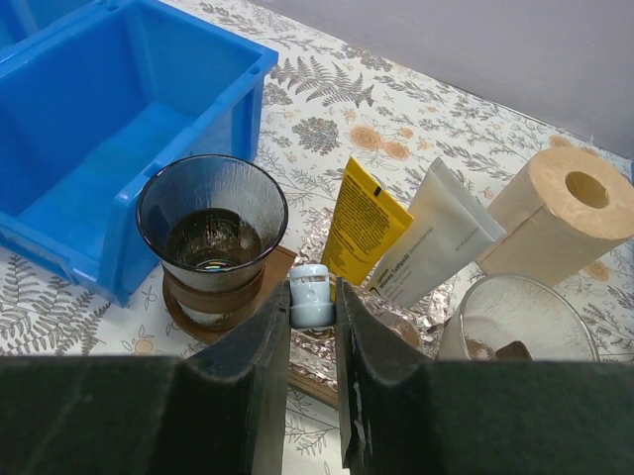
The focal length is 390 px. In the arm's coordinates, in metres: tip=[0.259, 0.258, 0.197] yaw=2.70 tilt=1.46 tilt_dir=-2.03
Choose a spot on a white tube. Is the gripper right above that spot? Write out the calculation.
White tube: pixel (452, 230)
Spot straight below the gripper: (313, 291)
Offset right in the picture ≈ 0.071 m
Offset up in the picture ≈ 0.046 m
Picture right, in the arm's axes = (cos(yaw), sin(yaw)) = (cos(2.70), sin(2.70)) = (-0.904, 0.427)
Picture up, in the arm's axes = (-sin(yaw), cos(yaw)) = (-0.427, -0.904)
Move = offset right · picture right + offset up · picture up = 0.071 · (-0.904, 0.427) + 0.046 · (-0.427, -0.904) = (-0.084, -0.011) m
Goal = tip + move = (0.259, 0.258) + (-0.084, -0.011) = (0.175, 0.247) m
Distance to move = √((-0.084)² + (-0.011)²) = 0.085 m
Lined up (within 0.02 m)? 0.085 ≥ 0.02, so no
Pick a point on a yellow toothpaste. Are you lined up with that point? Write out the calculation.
Yellow toothpaste: pixel (369, 220)
Spot straight below the gripper: (313, 291)
Offset right in the picture ≈ 0.033 m
Offset up in the picture ≈ 0.057 m
Picture right, in the arm's axes = (cos(yaw), sin(yaw)) = (cos(2.70), sin(2.70)) = (-0.904, 0.427)
Picture up, in the arm's axes = (-sin(yaw), cos(yaw)) = (-0.427, -0.904)
Move = offset right · picture right + offset up · picture up = 0.033 · (-0.904, 0.427) + 0.057 · (-0.427, -0.904) = (-0.054, -0.037) m
Goal = tip + move = (0.259, 0.258) + (-0.054, -0.037) = (0.205, 0.221) m
Distance to move = √((-0.054)² + (-0.037)²) = 0.065 m
Lined up (within 0.02 m)? 0.065 ≥ 0.02, so no
